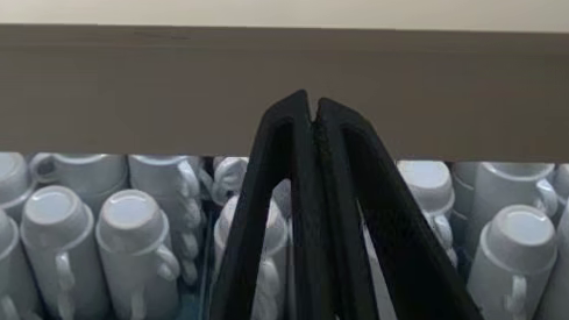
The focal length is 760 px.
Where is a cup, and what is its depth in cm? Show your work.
Position in the image: (57, 235)
Endpoints: (31, 264), (97, 254)
Size in pixels = sqrt((97 - 31)^2 + (264 - 254)^2) = 67 px
True size: about 6.8 cm
Distance from the camera = focal length * true size / size in pixels = 760 * 6.8 / 67 = 77.1 cm
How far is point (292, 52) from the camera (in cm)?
42.1
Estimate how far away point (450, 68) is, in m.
0.421
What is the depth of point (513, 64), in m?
0.418
